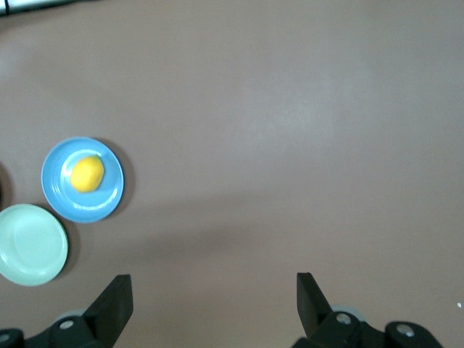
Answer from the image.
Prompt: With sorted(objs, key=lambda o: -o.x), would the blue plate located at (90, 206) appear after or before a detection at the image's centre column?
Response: After

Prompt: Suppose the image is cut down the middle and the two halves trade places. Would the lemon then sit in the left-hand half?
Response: No

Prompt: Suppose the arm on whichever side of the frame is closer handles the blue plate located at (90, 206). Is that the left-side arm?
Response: Yes

